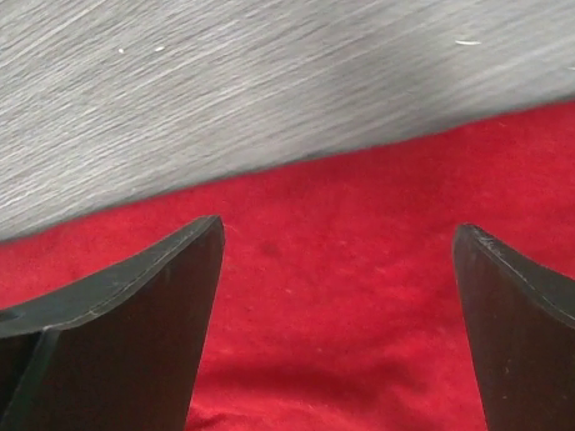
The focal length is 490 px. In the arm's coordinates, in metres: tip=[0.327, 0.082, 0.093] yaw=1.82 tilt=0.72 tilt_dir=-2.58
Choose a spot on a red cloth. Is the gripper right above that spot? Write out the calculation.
Red cloth: pixel (338, 371)
Going straight down, the gripper lands at: (380, 184)
Error right in the image: about -0.018 m
Error up in the image: about -0.095 m
Image right, in the arm's axes = (cos(yaw), sin(yaw)) = (cos(1.82), sin(1.82)) = (-0.247, 0.969)
Image up, in the arm's axes = (-sin(yaw), cos(yaw)) = (-0.969, -0.247)
Move = error right * image right + error up * image up = -0.018 * (-0.247, 0.969) + (-0.095) * (-0.969, -0.247) = (0.097, 0.006) m
Goal = tip + move = (0.327, 0.082) + (0.097, 0.006) = (0.424, 0.088) m
Length of the move = sqrt(0.097^2 + 0.006^2) = 0.097 m
Lined up (within 0.02 m)? 0.097 >= 0.02, so no
